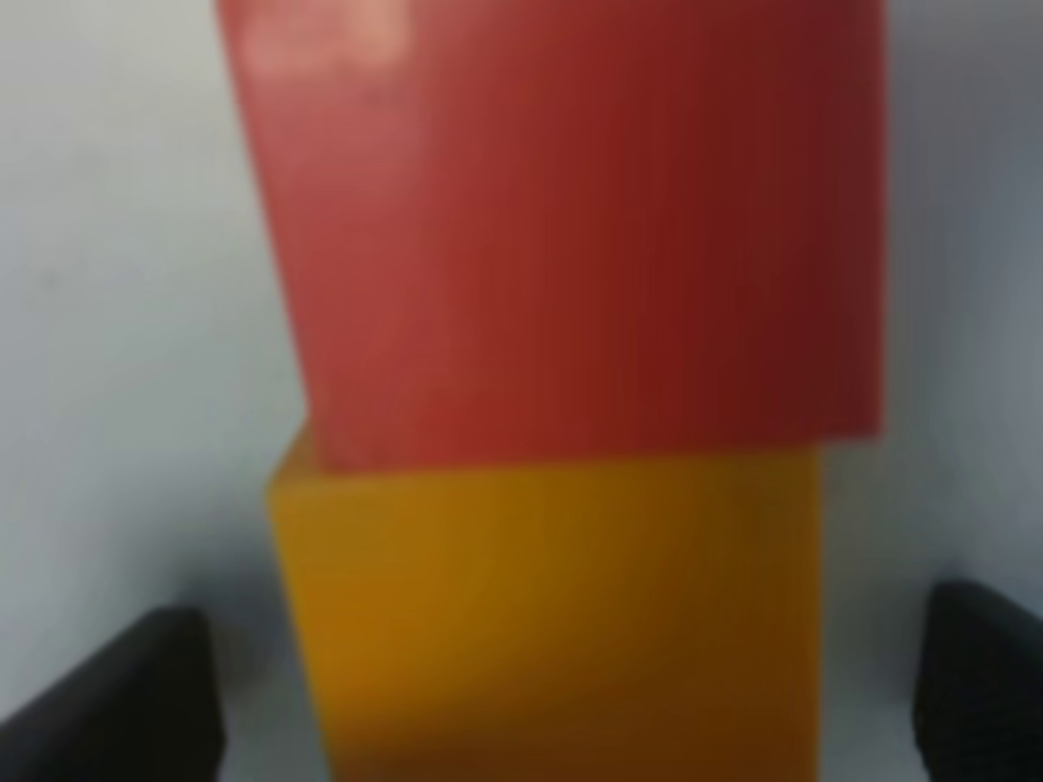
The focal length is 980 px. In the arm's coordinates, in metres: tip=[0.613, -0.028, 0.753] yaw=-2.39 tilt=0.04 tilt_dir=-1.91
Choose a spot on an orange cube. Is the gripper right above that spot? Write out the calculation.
Orange cube: at (546, 619)
Spot straight below the gripper: (556, 648)
Error right in the image ≈ -0.003 m
Error up in the image ≈ 0.020 m
Image right, in the arm's axes = (cos(yaw), sin(yaw)) = (cos(-2.39), sin(-2.39)) = (-0.731, -0.683)
Image up, in the arm's axes = (-sin(yaw), cos(yaw)) = (0.683, -0.731)
Move = error right × image right + error up × image up = -0.003 × (-0.731, -0.683) + 0.020 × (0.683, -0.731) = (0.016, -0.013) m
New position = tip + move = (0.613, -0.028) + (0.016, -0.013) = (0.629, -0.041) m
Length of the move = √(0.016² + (-0.013)²) = 0.021 m
Lined up (within 0.02 m)? 0.021 ≥ 0.02, so no
